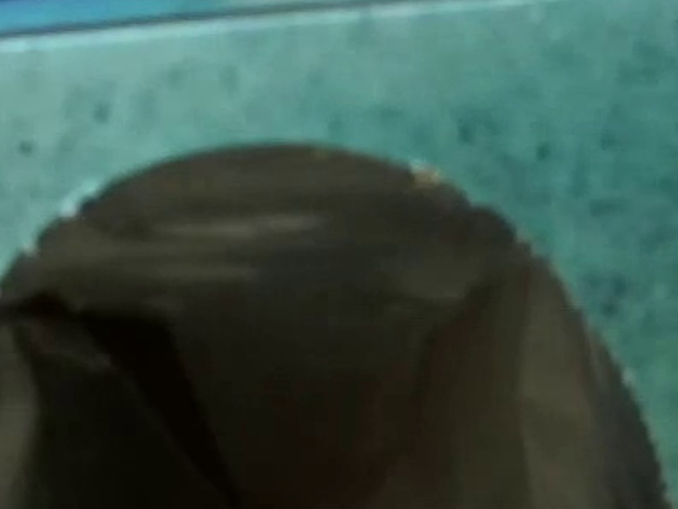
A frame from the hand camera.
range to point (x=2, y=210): 11 cm.
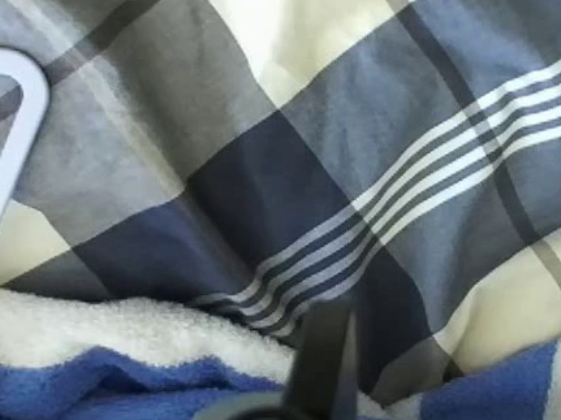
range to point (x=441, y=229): 49 cm.
